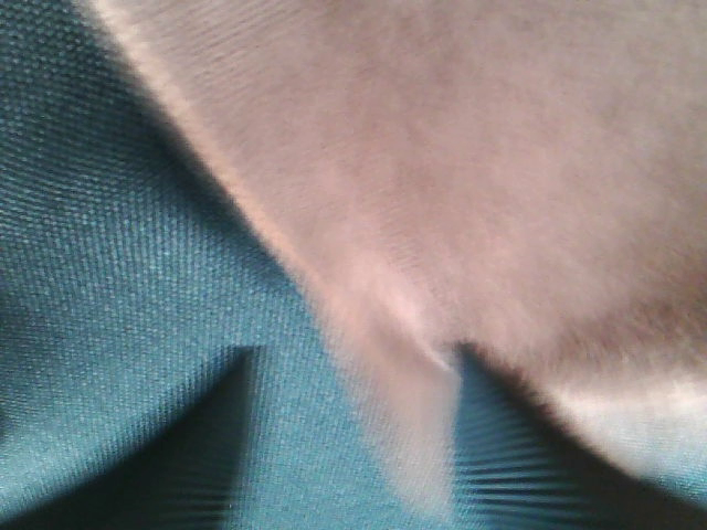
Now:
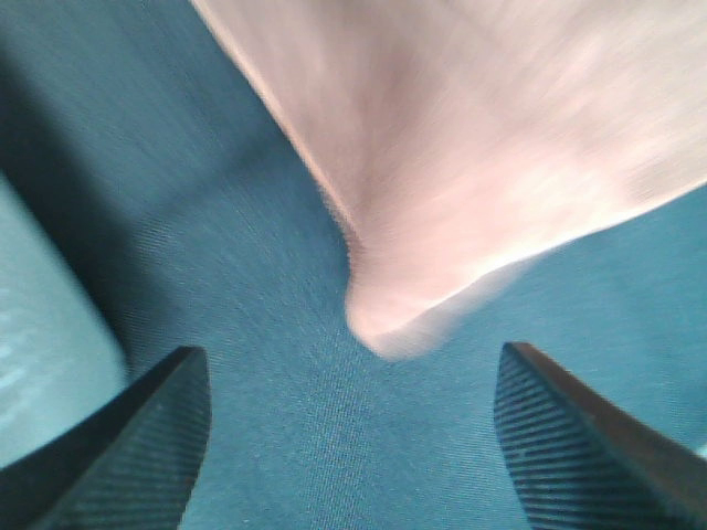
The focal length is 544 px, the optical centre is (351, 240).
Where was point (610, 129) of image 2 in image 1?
out of view
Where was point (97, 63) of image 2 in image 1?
out of view
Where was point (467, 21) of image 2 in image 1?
out of view
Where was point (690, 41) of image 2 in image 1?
out of view
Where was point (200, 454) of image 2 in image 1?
on the gripper
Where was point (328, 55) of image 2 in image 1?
out of view
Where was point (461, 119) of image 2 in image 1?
out of view
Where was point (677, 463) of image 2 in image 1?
on the gripper
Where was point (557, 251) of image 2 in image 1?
out of view
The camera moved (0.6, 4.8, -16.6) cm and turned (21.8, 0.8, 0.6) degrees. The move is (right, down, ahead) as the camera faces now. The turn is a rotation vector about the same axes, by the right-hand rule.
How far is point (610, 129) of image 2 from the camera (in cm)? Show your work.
Match in image 1: out of view, so can't triangulate
Depth by eye ~ 28.0 cm
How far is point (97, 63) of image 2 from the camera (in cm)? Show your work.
Match in image 1: out of view, so can't triangulate
Depth by eye ~ 26.9 cm
